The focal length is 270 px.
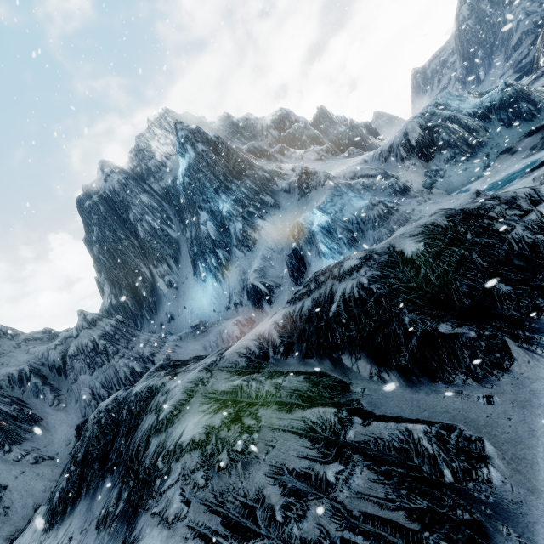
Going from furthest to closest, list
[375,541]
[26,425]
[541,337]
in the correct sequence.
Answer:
[26,425], [541,337], [375,541]

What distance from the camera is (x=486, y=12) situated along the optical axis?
68.1 m

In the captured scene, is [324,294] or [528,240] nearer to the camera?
[528,240]

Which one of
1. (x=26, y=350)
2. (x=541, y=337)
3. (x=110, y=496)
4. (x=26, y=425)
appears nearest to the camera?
(x=541, y=337)

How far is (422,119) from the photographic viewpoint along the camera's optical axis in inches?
747

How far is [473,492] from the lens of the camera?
9.34 ft

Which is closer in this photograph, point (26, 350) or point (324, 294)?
point (324, 294)

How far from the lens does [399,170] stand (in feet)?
60.8

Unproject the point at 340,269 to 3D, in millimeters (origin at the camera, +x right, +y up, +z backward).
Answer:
(1681, 52, -6684)

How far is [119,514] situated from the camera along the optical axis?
18.2 feet

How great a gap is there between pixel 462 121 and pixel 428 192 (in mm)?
5884

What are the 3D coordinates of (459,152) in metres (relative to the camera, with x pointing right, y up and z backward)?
(11.62, 7.40, -16.86)

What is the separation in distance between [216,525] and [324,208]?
560 inches

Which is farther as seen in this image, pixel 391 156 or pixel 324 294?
pixel 391 156

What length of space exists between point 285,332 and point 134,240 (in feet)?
98.4

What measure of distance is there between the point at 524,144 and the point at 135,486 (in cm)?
2092

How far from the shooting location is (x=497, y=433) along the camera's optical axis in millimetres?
3191

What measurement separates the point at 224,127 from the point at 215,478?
4427cm

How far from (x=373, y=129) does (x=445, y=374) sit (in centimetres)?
4037

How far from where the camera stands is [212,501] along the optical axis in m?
3.76

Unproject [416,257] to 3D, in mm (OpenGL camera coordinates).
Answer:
(2868, 296, -5414)

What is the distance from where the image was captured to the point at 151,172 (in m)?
35.2

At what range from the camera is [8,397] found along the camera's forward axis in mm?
13906
